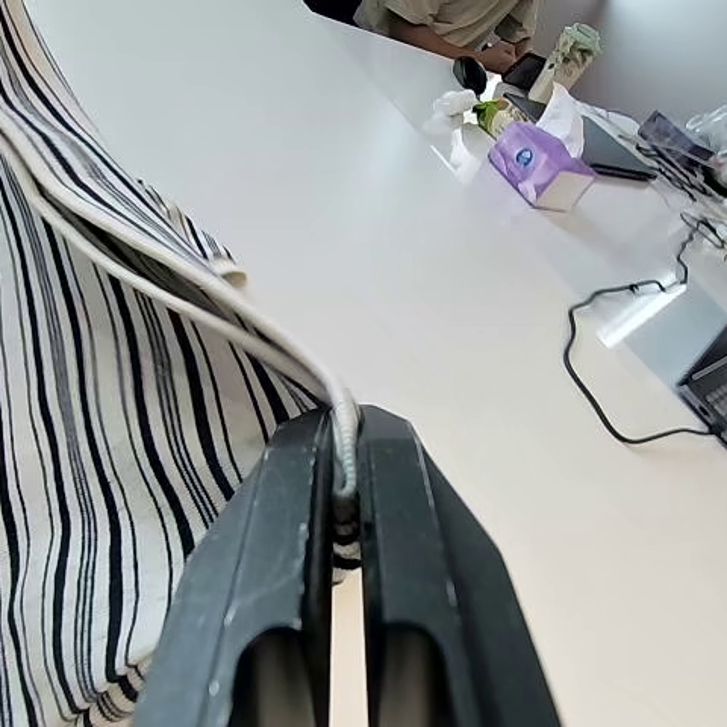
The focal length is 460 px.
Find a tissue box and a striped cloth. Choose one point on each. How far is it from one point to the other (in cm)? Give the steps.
Tissue box: at (529, 158), depth: about 65.5 cm
Striped cloth: at (8, 417), depth: about 20.8 cm
Offset in the image plane: about 53.2 cm
Depth offset = 65.5 - 20.8 = 44.7 cm
Straight-line distance = sqrt(offset in the image plane^2 + depth offset^2) = sqrt(53.2^2 + 44.7^2) = 69.5 cm
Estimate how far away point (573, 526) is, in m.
0.335
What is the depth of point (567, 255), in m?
0.608
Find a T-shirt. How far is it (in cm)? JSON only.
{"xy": [462, 21], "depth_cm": 120.9}
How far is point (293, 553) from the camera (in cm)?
6.0
